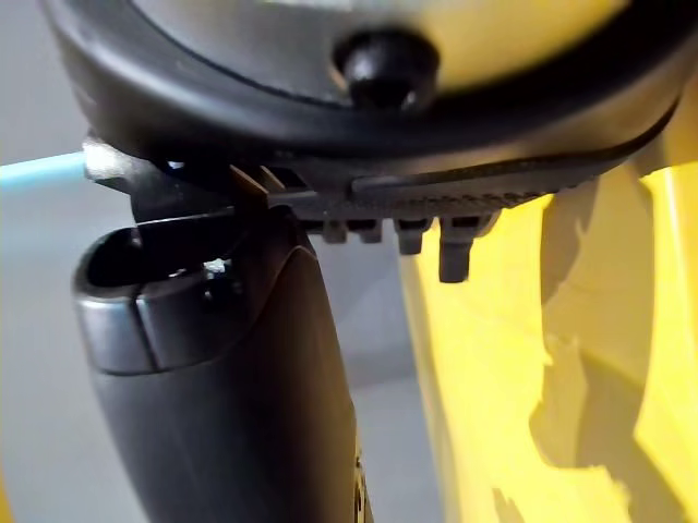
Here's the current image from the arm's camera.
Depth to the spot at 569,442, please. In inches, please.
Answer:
About 5.4 in
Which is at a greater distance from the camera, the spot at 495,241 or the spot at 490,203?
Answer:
The spot at 495,241
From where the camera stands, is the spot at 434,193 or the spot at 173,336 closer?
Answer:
The spot at 173,336
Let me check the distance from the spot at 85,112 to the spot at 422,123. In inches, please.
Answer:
About 2.5 in
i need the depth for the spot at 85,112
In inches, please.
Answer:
About 2.4 in
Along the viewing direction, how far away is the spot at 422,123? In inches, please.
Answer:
About 2.1 in
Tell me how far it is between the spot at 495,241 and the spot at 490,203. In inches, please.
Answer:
About 3.8 in
